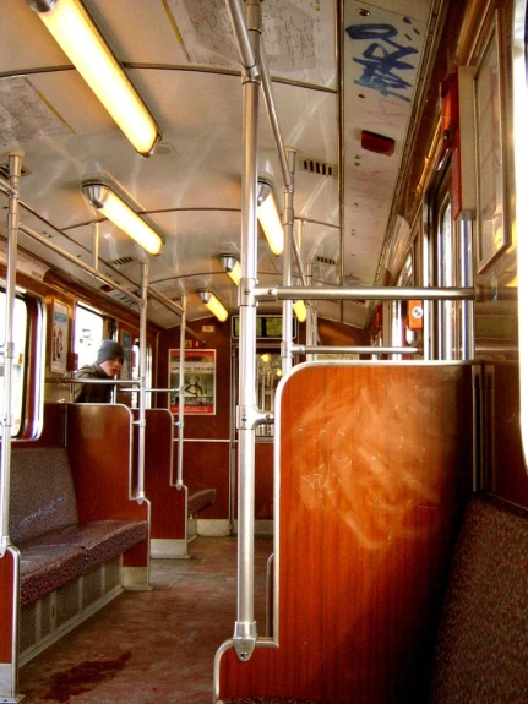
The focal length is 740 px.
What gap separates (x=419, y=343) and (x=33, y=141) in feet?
7.86

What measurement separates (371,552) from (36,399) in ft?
13.2

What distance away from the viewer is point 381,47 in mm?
2862

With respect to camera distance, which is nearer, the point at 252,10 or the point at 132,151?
the point at 252,10

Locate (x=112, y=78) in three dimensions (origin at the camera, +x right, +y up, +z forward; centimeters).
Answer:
(-64, 115, 309)

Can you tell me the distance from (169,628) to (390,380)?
3131 millimetres

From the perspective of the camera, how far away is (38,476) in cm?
504

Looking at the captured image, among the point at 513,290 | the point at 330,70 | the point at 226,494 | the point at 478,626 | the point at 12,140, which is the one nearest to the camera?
the point at 478,626

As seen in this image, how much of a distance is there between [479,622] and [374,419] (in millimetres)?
650

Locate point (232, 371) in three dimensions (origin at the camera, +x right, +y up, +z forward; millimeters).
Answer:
(-405, -247, 9464)

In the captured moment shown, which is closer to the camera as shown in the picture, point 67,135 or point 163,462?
point 67,135

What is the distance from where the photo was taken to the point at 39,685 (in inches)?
141

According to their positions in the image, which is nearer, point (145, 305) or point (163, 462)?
point (145, 305)

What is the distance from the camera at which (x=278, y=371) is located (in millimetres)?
9287

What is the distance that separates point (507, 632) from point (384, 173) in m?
3.30

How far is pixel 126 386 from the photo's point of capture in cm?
786

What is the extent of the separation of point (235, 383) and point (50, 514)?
180 inches

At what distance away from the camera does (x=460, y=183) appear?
2210mm

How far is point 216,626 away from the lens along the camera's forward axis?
4615 millimetres

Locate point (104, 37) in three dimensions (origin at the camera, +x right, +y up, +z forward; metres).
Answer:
(-0.66, 1.30, 3.03)

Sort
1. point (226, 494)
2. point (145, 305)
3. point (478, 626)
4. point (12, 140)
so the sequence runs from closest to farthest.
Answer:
point (478, 626)
point (12, 140)
point (145, 305)
point (226, 494)

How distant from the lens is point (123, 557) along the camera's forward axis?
568 centimetres

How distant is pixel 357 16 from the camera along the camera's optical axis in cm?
269
